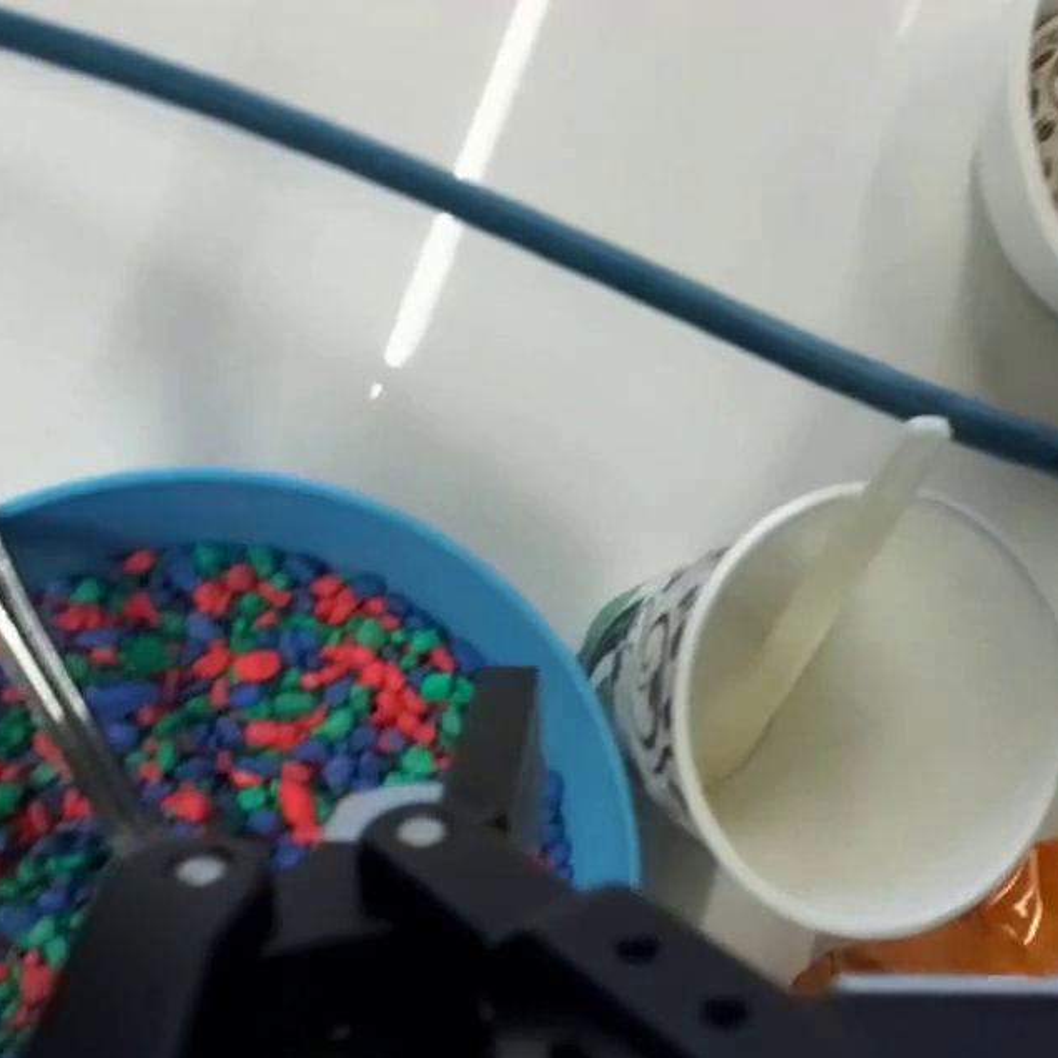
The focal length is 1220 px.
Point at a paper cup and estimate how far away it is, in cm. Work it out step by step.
Location: (869, 825)
Endpoints: (750, 531), (960, 911)
Size in the image = √((960 - 750)² + (911 - 531)²) = 434 px
Actual size ≈ 8.6 cm
Distance from the camera = focal length × actual size / size in the image = 1220 × 8.6 / 434 = 24.2 cm
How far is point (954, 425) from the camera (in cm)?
22.6
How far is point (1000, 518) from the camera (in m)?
0.382
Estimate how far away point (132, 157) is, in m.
0.296
